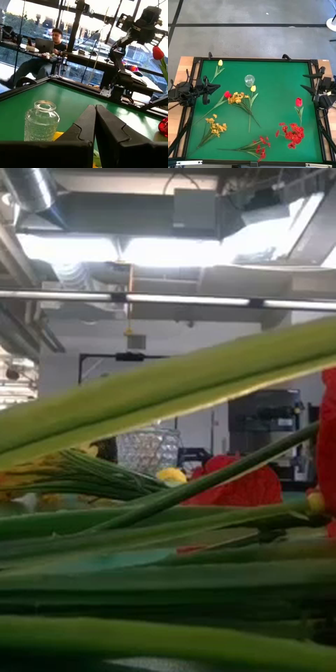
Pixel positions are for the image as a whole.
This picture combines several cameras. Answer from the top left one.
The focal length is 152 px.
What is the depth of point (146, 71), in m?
3.319
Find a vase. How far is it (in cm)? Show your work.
Location: (41, 120)
Opposite edges: (24, 119), (59, 121)
Size in the image = sqrt((59 - 24)^2 + (121 - 119)^2) = 35 px
Real size: about 7.5 cm
Depth = focal length * real size / size in the image = 152 * 7.5 / 35 = 32.6 cm
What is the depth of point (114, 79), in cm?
78.9
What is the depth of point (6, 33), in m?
2.630
